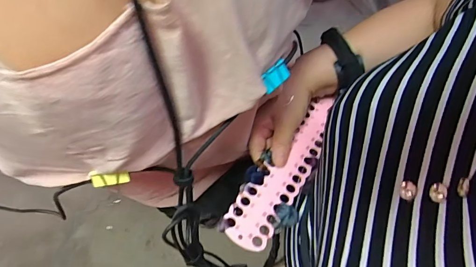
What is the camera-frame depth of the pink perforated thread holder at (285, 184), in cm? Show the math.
Edges: (331, 97), (236, 244)
Real span across the line of sight ≈ 22.7 cm
Apparent span = √((331 - 236)² + (244 - 97)²) = 175 px
Focal length ≈ 350 px
Distance from the camera = focal length × real span / apparent span = 350 × 22.7 / 175 = 45.4 cm
